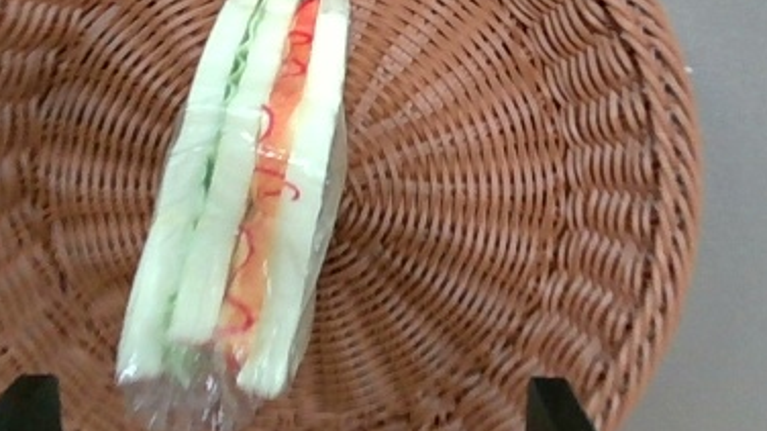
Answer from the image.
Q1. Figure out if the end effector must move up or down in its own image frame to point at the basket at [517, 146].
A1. Up

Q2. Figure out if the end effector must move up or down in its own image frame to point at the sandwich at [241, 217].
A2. Up

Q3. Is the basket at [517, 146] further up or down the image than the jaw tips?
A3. Up

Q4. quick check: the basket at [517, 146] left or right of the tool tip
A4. Right

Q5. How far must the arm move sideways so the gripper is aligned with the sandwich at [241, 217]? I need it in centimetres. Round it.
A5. 2 centimetres left

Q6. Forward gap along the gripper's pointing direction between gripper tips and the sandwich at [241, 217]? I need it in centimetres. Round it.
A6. Around 8 centimetres

